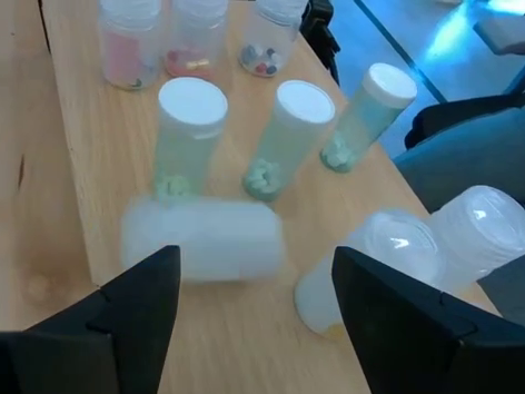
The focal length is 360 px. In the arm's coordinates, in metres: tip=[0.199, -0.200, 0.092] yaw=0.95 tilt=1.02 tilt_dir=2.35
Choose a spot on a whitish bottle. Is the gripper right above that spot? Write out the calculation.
Whitish bottle: at (202, 240)
Spot straight below the gripper: (211, 329)
Offset right in the picture: about -0.012 m
Offset up in the picture: about 0.025 m
Picture right, in the arm's axes = (cos(yaw), sin(yaw)) = (cos(0.95), sin(0.95)) = (0.582, 0.813)
Picture up, in the arm's axes = (-sin(yaw), cos(yaw)) = (-0.813, 0.582)
Move = offset right * picture right + offset up * picture up = -0.012 * (0.582, 0.813) + 0.025 * (-0.813, 0.582) = (-0.027, 0.005) m
Goal = tip + move = (0.199, -0.200) + (-0.027, 0.005) = (0.172, -0.195) m
Distance to move = sqrt((-0.027)^2 + 0.005^2) = 0.027 m
Lined up (within 0.02 m)? 0.027 >= 0.02, so no
